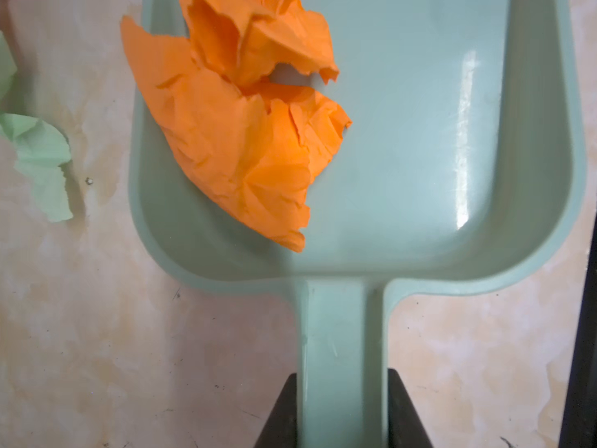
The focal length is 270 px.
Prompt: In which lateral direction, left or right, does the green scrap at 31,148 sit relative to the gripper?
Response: left

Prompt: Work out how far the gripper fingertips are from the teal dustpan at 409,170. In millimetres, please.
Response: 83 millimeters

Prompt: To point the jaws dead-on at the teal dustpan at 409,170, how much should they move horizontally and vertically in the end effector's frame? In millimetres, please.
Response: 31 millimeters right and 60 millimeters up

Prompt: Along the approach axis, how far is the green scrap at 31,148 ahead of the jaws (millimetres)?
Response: 74 millimeters

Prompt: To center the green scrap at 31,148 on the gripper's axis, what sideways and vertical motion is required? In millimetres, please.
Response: 145 millimeters left and 63 millimeters up

